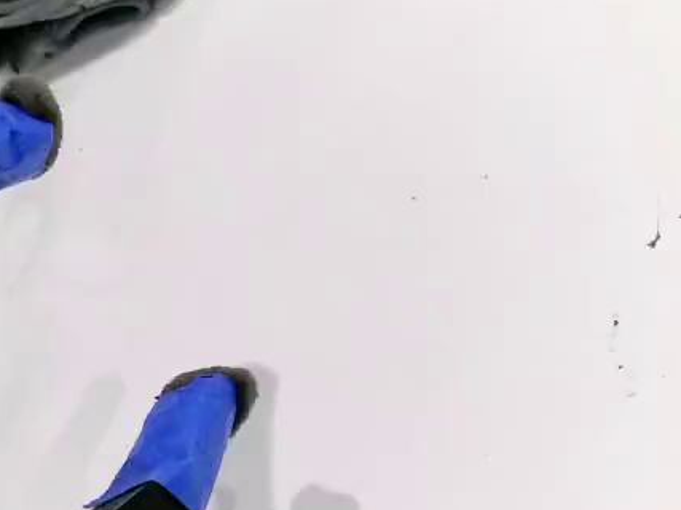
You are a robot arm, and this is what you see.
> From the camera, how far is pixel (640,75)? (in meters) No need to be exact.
0.15 m
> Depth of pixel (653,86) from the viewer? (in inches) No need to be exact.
6 in
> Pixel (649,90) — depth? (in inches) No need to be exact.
6 in
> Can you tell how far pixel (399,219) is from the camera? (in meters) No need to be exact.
0.16 m
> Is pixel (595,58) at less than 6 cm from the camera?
no
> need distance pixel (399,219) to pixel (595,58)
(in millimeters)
50 mm
